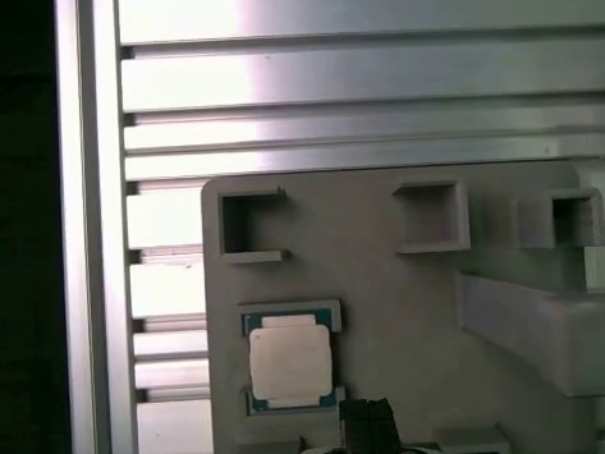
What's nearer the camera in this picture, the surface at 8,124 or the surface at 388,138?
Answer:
The surface at 388,138.
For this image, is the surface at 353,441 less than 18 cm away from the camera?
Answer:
Yes.
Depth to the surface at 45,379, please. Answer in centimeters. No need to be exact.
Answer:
115 cm.
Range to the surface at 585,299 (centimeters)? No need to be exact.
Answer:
15 cm.
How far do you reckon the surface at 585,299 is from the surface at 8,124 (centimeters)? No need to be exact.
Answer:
128 cm.
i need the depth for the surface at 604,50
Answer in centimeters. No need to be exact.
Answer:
29 cm.
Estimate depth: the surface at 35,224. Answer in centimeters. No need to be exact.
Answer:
116 cm.
